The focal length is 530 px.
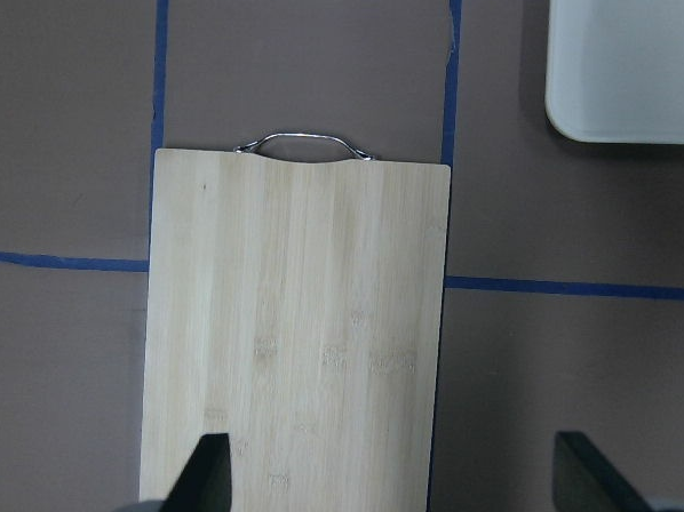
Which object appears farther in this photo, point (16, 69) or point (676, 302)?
point (16, 69)

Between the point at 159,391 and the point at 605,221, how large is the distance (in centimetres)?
39.5

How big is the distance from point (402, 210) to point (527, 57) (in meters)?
0.160

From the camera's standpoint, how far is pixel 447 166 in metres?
0.426

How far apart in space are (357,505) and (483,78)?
36.7cm

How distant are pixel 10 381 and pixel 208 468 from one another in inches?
17.09

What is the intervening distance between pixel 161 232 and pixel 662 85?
422mm

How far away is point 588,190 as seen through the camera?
1.404ft

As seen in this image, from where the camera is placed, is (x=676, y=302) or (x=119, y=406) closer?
(x=676, y=302)

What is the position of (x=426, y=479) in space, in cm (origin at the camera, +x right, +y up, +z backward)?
(6.9, -18.5, -43.7)

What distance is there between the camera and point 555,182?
430 millimetres

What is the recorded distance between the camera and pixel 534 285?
17.07 inches

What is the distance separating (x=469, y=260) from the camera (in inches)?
17.21

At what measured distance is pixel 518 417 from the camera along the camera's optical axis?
1.437 ft

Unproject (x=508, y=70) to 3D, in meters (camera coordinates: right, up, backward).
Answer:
(0.135, 0.151, -0.429)

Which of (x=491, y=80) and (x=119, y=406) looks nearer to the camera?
(x=491, y=80)

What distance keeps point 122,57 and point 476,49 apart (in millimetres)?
295

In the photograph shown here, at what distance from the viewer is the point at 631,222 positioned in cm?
42.6

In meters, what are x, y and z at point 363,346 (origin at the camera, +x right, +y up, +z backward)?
(0.017, -0.075, -0.436)

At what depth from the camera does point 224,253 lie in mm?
440

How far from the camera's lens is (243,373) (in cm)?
44.3
